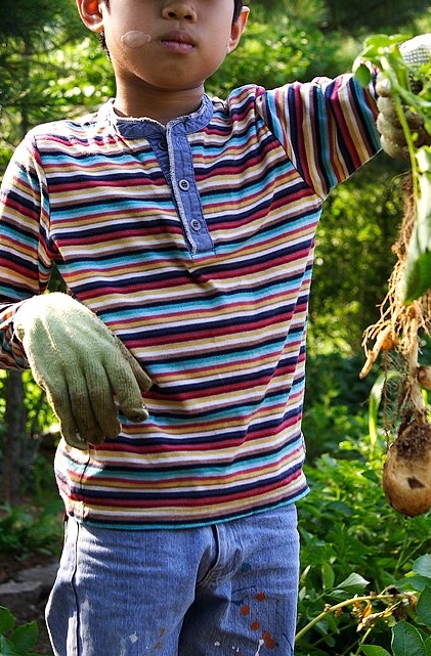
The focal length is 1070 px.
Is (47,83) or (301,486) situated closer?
(301,486)

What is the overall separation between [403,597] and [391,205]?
4.95 metres

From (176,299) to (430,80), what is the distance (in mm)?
472

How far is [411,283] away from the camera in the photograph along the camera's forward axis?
1301 millimetres

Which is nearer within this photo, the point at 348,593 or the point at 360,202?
the point at 348,593

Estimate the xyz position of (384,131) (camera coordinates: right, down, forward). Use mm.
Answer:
(242, -282, 1523)

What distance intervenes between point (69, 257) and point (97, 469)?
312mm

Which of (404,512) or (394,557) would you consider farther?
(394,557)

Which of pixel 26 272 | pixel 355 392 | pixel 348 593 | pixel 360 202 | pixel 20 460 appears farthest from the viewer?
pixel 360 202

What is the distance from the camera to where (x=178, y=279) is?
156cm

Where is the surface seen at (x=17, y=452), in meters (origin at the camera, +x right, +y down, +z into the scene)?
(-0.79, 0.50, 4.35)

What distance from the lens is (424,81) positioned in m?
1.50

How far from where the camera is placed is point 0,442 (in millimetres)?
4585

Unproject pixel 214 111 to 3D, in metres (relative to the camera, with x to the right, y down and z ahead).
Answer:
(0.00, -0.35, 1.73)

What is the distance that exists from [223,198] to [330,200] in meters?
5.06

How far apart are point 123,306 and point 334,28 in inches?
200

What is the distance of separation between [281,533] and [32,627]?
0.85 m

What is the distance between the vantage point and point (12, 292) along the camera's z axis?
5.35 feet

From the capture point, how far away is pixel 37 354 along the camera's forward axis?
1426 mm

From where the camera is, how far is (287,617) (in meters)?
1.66

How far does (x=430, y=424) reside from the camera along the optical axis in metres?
1.79

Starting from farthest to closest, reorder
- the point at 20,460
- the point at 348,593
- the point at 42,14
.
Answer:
the point at 20,460 > the point at 42,14 > the point at 348,593

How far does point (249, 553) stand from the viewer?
160 centimetres
